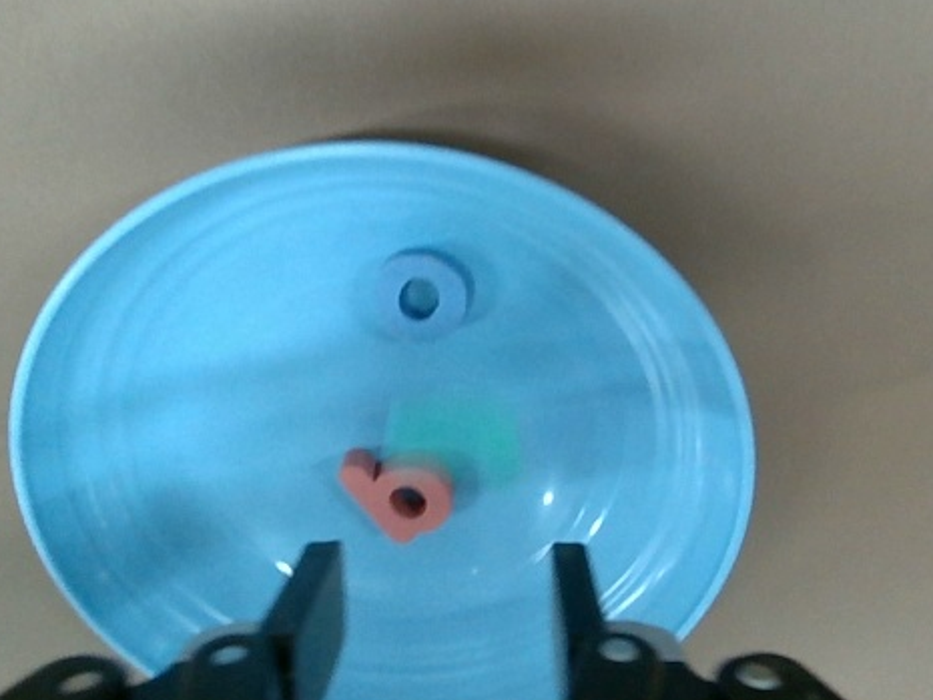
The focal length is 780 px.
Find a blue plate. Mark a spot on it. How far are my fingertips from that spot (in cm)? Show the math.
Where the fingertips would meet: at (445, 583), depth ≈ 16.4 cm
Blue plate: at (189, 382), depth ≈ 21.5 cm
Forward = object depth - fingertip depth = 21.5 - 16.4 = 5.1 cm
Right of the fingertips ≈ -7.4 cm
Down from the fingertips ≈ -3.7 cm
Total distance = √(forward² + right² + down²) = √(5.1² + (-7.4)² + (-3.7)²) = 9.7 cm
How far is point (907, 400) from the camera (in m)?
0.23
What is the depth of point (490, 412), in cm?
22.0
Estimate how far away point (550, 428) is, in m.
0.22
